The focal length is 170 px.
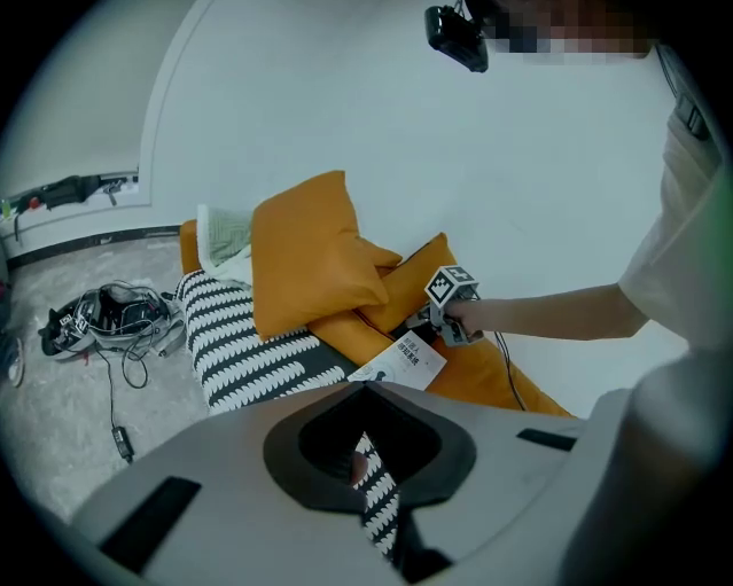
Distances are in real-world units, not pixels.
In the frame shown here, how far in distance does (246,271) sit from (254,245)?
9.8cm

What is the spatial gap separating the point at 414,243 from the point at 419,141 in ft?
1.37

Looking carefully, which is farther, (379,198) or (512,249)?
(379,198)

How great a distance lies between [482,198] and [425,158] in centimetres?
26.6

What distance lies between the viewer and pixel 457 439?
0.05 metres

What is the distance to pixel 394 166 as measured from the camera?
2.034 feet

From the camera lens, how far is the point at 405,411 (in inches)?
2.69

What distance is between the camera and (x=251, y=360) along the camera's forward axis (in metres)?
0.41

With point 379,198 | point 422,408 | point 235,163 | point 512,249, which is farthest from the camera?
point 235,163

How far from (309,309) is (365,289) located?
14.7 centimetres

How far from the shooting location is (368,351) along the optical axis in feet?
1.77

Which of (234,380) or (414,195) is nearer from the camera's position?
(234,380)

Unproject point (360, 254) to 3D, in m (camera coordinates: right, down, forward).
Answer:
(-0.015, -0.100, 0.439)

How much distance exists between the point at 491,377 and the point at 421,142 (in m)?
0.83

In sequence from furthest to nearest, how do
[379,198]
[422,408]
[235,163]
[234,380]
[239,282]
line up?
[235,163], [379,198], [239,282], [234,380], [422,408]

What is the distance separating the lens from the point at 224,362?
1.196 feet

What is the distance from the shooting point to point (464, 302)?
0.32 metres

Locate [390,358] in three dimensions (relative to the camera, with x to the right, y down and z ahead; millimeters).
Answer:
(76, 207, 527)

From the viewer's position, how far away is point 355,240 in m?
0.46

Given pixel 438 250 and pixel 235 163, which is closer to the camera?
pixel 438 250

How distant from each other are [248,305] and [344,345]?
0.35 m

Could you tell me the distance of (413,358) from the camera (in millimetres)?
493

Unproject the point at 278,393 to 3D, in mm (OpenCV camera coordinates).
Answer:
(-226, 259, 380)
